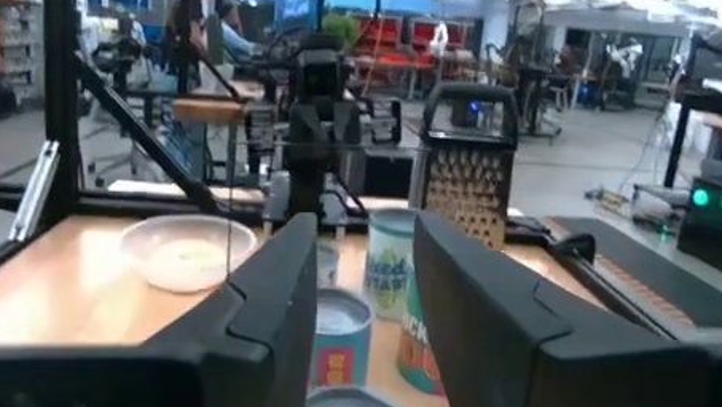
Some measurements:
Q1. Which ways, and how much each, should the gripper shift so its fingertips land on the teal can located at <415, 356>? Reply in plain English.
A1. About 5.5 cm right, 21.3 cm down and 20.5 cm forward.

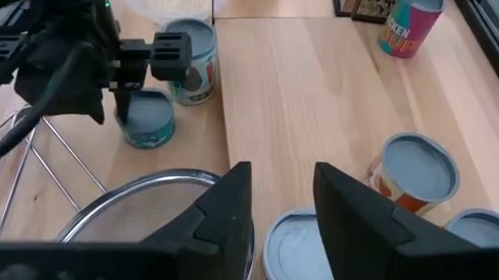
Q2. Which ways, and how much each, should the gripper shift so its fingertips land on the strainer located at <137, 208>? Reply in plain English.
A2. About 11.8 cm left, 12.5 cm down and 17.0 cm forward.

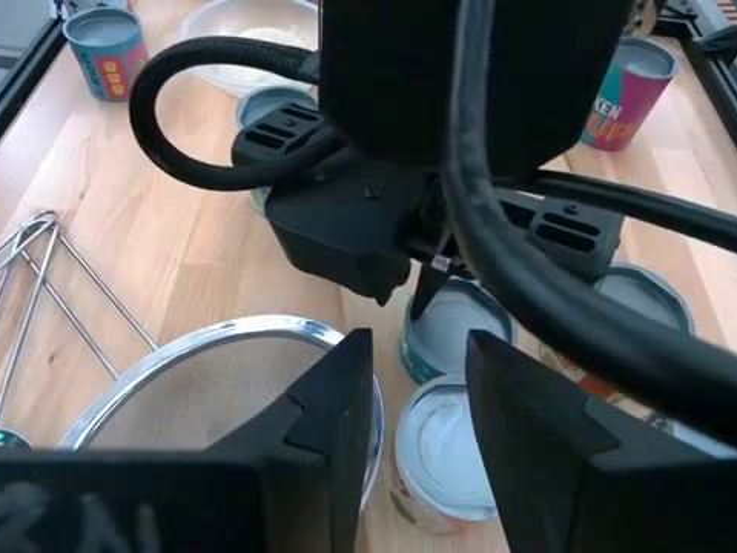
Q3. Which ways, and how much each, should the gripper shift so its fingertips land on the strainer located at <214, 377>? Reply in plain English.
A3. About 10.9 cm left, 11.2 cm down and 17.4 cm forward.

